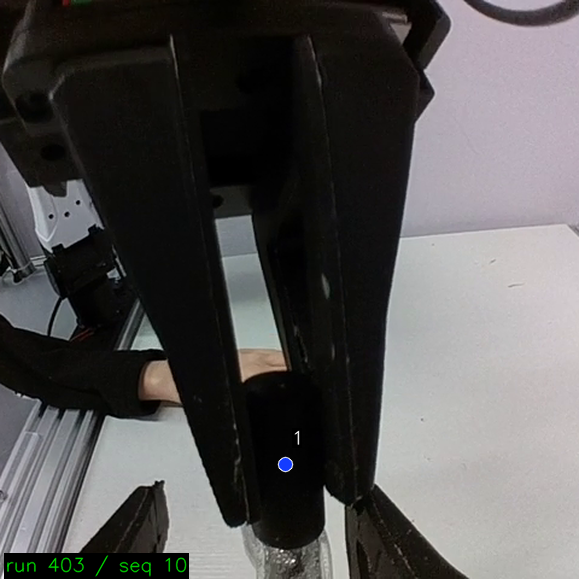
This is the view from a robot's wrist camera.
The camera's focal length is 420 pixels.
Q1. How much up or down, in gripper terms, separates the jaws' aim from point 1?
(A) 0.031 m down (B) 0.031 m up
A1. (B)

